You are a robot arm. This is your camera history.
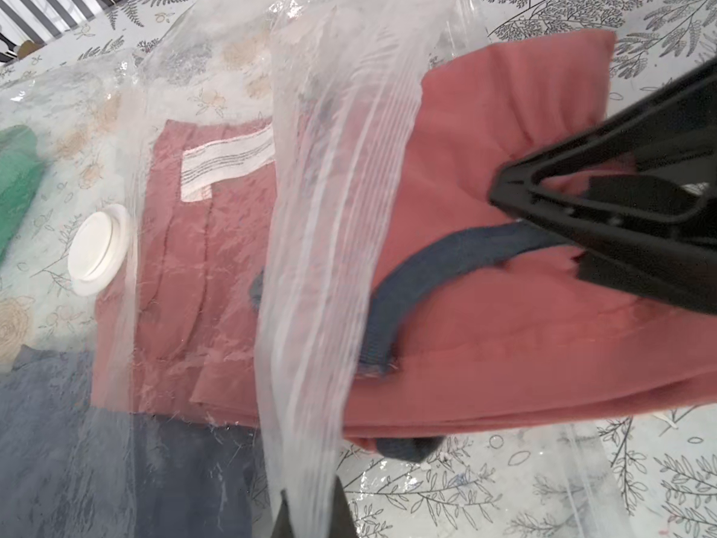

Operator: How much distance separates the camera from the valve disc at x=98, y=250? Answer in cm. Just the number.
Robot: 21.8
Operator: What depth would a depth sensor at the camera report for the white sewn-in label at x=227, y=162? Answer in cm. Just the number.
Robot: 24.3
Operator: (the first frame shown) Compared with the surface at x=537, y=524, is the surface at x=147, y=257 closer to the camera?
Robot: No.
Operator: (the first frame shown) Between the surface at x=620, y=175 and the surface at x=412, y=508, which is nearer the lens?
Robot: surface at x=620, y=175
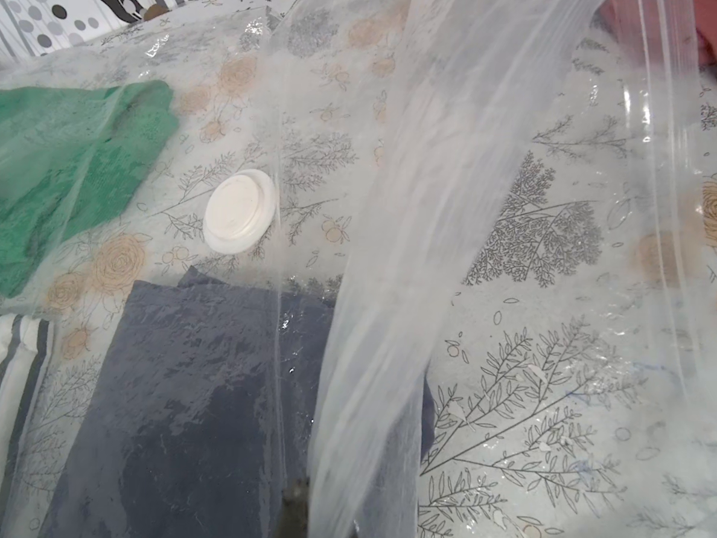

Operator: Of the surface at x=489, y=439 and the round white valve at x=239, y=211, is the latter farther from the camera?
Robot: Yes.
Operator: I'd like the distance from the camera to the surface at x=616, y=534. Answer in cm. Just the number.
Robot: 19.7
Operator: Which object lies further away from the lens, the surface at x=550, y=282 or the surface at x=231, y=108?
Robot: surface at x=231, y=108
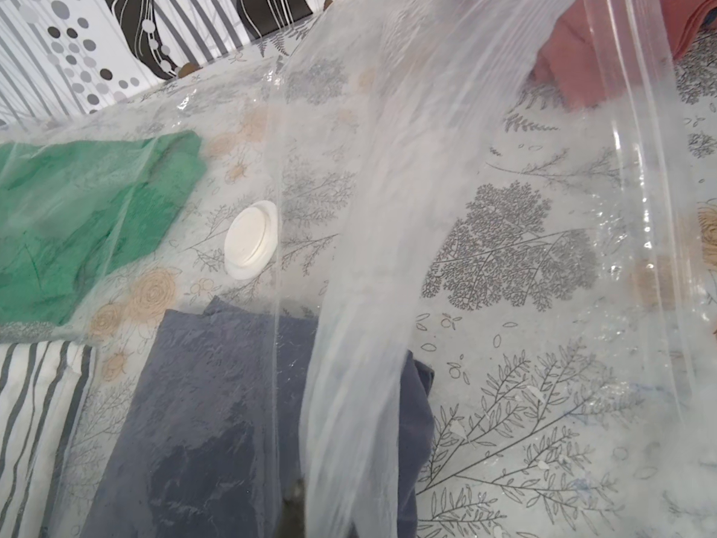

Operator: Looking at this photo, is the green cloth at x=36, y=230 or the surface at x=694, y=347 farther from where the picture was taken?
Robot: green cloth at x=36, y=230
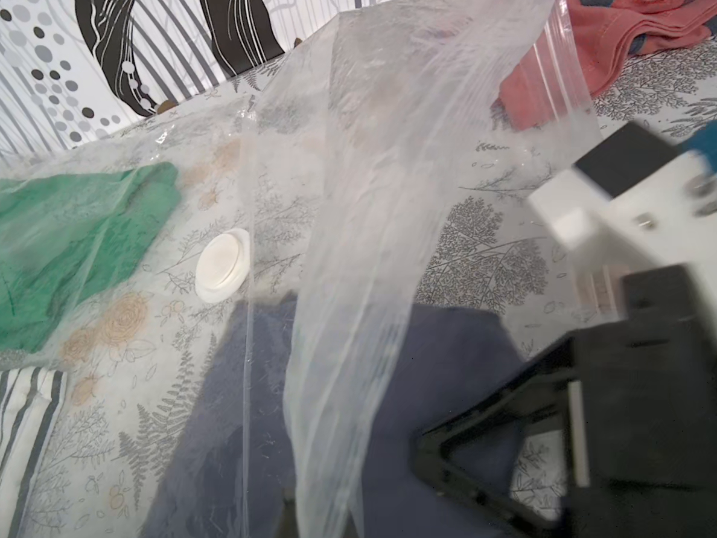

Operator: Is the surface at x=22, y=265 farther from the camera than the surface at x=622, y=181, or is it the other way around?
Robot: surface at x=22, y=265
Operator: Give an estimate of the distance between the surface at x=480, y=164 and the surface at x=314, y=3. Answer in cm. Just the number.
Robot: 28.2
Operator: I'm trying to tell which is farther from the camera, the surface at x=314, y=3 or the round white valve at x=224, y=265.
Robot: surface at x=314, y=3
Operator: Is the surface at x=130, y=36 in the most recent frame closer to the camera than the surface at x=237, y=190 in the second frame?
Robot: No.
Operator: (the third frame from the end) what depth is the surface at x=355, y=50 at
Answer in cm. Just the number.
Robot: 32.4
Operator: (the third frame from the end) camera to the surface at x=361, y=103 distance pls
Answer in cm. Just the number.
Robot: 30.2
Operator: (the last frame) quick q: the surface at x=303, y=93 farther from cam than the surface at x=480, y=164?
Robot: Yes.
